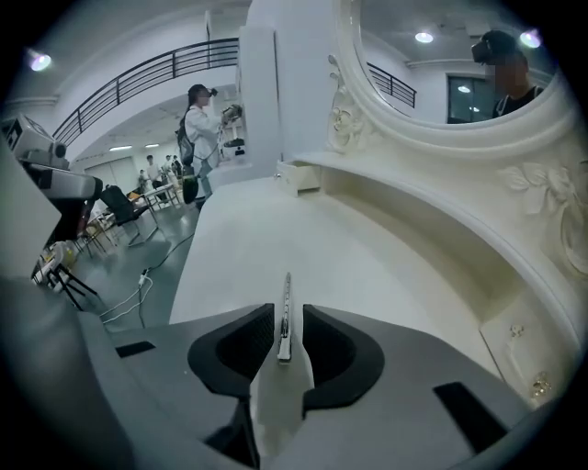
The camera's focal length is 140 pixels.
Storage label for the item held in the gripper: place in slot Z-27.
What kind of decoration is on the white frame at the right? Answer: Raised, carved leaves and flowers.
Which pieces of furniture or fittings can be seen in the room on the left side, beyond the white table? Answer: Chairs, tables and a black balcony railing.
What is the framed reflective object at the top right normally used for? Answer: It is a mirror, normally used for looking at your own reflection.
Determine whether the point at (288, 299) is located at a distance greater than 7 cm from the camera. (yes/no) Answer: Yes.
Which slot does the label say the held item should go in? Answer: Slot Z-27.
